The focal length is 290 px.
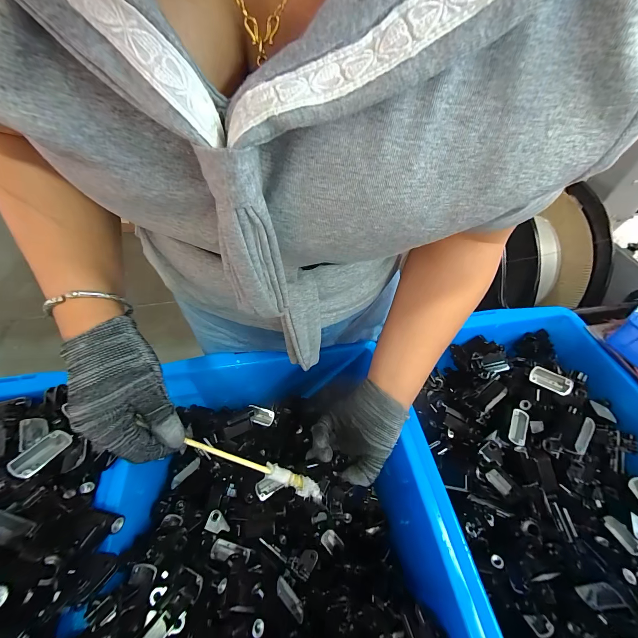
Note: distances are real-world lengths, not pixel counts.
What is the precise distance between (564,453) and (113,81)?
1.966ft

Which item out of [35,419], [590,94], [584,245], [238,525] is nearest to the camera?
[590,94]

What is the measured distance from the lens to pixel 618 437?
43.1cm

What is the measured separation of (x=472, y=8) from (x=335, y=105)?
0.050 m

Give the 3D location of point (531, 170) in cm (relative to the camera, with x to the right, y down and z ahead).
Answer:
(9.7, -6.8, 13.0)

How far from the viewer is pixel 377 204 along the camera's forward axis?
137 mm

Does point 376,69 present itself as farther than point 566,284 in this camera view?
No

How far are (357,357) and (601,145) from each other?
1.287ft

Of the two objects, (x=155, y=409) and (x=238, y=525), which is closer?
(x=155, y=409)

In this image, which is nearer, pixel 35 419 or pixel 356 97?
pixel 356 97

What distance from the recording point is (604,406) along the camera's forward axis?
47.6 cm

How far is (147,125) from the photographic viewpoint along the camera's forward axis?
0.409 ft

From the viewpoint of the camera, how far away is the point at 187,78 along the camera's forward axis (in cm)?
10.2

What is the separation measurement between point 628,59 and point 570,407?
497 millimetres

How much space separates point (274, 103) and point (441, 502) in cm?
42.0

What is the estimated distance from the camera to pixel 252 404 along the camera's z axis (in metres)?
0.539

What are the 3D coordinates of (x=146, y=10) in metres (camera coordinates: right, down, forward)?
(-0.056, -0.100, 0.093)

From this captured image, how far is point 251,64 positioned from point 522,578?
2.037ft

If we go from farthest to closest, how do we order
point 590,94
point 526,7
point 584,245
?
point 584,245 → point 590,94 → point 526,7

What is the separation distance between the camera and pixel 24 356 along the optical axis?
3.920 ft

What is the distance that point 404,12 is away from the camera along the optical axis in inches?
3.74

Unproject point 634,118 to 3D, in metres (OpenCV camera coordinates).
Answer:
(0.127, -0.081, 0.116)

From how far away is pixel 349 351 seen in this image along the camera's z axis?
0.471 meters
